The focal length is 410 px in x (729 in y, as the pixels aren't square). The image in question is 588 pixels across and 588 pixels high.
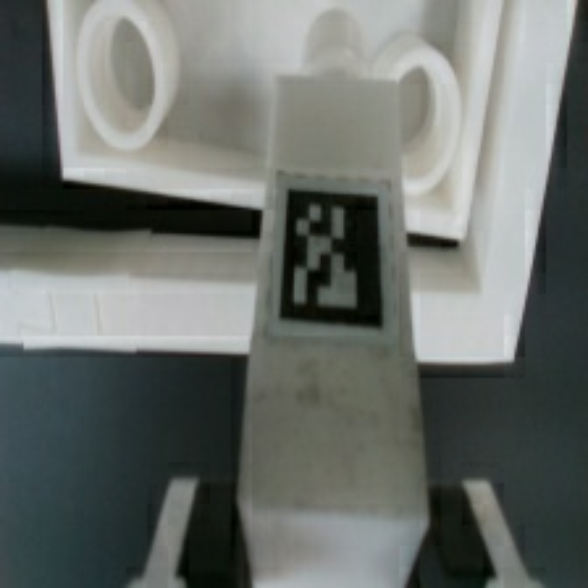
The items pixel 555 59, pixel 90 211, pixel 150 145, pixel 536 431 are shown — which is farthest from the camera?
pixel 536 431

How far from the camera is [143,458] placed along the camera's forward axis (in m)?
0.24

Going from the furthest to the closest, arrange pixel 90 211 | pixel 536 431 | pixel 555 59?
1. pixel 536 431
2. pixel 90 211
3. pixel 555 59

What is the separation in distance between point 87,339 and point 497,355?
0.612ft

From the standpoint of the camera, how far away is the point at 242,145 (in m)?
0.19

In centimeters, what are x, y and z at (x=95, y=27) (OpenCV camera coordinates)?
(-7.7, -5.6, 15.8)

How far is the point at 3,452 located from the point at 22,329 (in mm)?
81

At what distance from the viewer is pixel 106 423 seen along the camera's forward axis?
234mm

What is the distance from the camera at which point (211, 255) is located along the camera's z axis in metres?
0.19

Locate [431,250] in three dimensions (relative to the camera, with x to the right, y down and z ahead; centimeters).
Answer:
(6.5, -1.1, 20.1)

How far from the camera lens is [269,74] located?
18.6 centimetres

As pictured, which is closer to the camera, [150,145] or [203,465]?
[150,145]

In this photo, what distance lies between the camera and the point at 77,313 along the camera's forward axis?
18.5 cm

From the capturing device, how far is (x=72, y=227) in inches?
8.07

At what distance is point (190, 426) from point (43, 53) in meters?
0.12

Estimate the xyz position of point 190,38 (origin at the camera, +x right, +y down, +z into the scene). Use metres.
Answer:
(-0.047, -0.062, 0.182)

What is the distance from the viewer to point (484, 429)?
0.23 m

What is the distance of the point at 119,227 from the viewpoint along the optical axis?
0.674 feet

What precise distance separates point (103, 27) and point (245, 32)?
0.186ft

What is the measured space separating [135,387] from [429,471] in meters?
0.17

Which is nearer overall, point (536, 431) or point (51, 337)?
point (51, 337)

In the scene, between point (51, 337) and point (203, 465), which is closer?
point (51, 337)

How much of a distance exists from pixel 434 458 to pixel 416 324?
0.07 m
